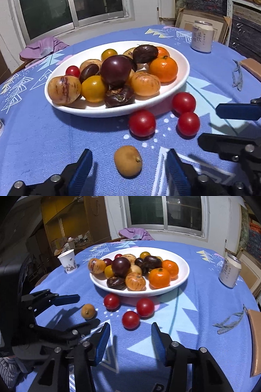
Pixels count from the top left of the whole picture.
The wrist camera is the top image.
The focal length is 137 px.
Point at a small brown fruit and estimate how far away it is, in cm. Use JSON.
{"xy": [128, 163], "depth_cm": 11.0}
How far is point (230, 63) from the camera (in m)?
0.266
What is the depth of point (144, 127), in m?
0.140
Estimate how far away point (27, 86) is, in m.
0.298
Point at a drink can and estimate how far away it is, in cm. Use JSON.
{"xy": [202, 36], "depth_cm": 28.2}
